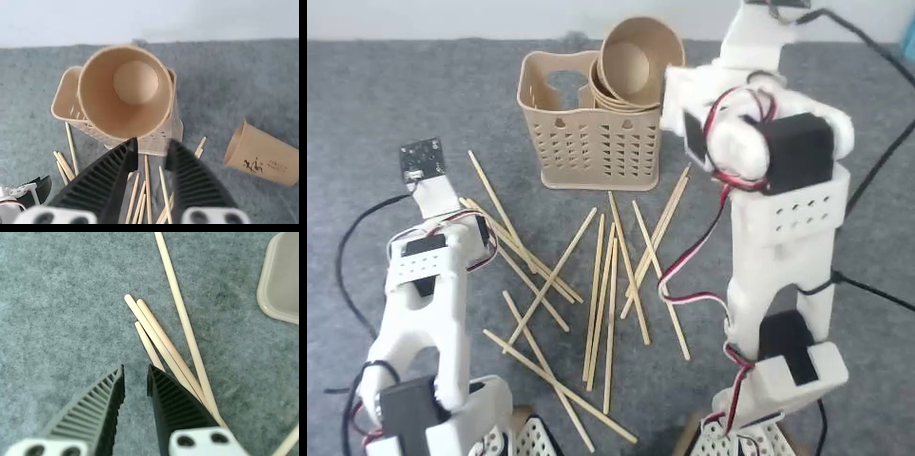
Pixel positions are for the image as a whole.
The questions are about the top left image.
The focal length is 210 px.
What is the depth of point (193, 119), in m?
0.386
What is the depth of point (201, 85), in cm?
41.3
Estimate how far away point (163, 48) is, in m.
0.472
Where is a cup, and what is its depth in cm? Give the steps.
Pixel: (261, 156)
Opposite edges: (258, 176), (272, 136)
Apparent size = sqrt((272 - 258)^2 + (176 - 136)^2) = 42 px
True size ≈ 5.9 cm
Distance = focal length * true size / apparent size = 210 * 5.9 / 42 = 29.5 cm
